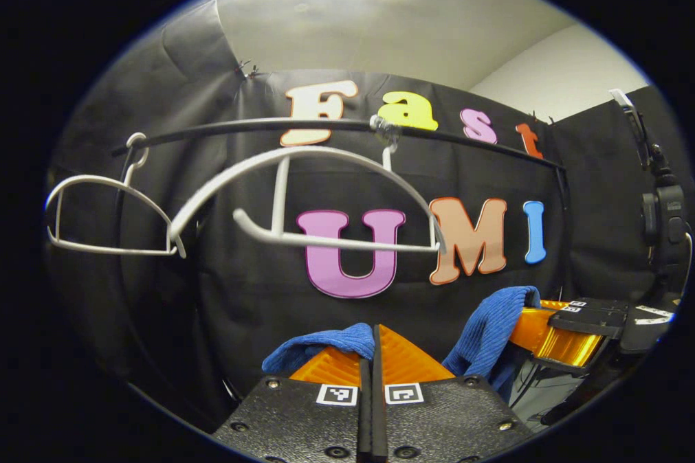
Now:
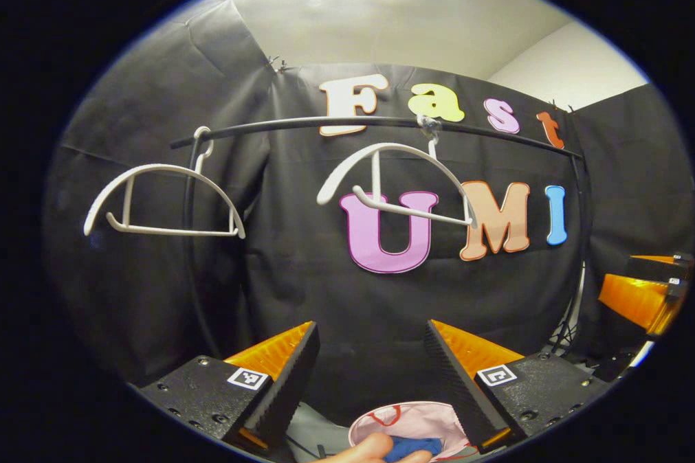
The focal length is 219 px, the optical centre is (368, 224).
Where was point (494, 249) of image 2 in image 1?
[468, 271]
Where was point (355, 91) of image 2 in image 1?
[322, 98]
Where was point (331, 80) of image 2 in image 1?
[299, 86]
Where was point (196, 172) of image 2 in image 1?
[124, 184]
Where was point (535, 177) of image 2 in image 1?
[513, 193]
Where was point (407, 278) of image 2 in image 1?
[372, 303]
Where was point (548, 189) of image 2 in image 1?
[526, 205]
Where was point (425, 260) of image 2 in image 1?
[391, 284]
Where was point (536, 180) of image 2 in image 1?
[514, 196]
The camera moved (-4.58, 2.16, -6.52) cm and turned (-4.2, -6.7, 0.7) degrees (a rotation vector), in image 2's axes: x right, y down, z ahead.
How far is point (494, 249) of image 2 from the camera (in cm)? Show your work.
In image 1: (468, 271)
Lens distortion: too large to triangulate
Depth by eye: about 69.5 cm
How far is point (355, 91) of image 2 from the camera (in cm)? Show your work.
In image 1: (322, 98)
Lens distortion: too large to triangulate
Depth by eye: about 70.7 cm
